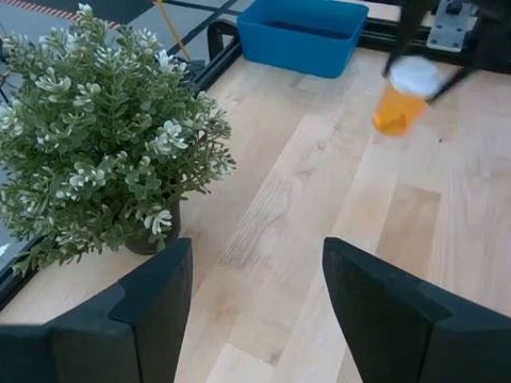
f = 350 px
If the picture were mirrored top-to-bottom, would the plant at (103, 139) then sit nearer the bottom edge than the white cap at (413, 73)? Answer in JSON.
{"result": "no"}

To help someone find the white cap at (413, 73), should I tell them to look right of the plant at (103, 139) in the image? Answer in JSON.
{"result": "yes"}

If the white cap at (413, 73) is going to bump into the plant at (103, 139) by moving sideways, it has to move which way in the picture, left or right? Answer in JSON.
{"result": "left"}

